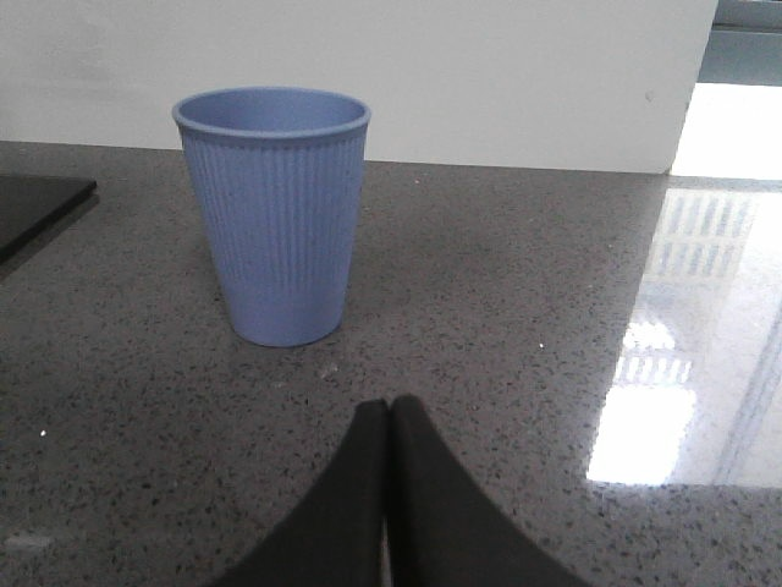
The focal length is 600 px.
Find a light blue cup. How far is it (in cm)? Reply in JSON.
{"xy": [270, 214], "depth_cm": 24.6}
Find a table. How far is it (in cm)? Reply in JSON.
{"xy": [513, 355], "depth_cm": 29.1}
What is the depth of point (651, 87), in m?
0.503
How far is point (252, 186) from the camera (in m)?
0.239
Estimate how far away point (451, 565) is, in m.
0.061
